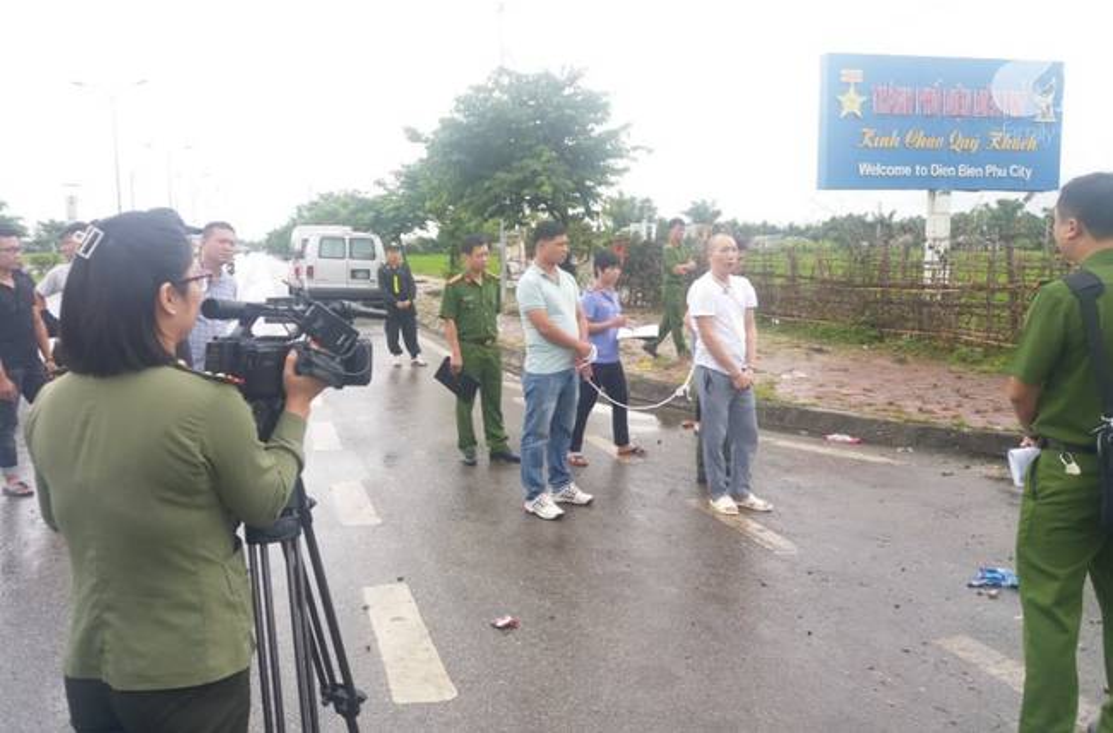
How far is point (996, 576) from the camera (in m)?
4.777
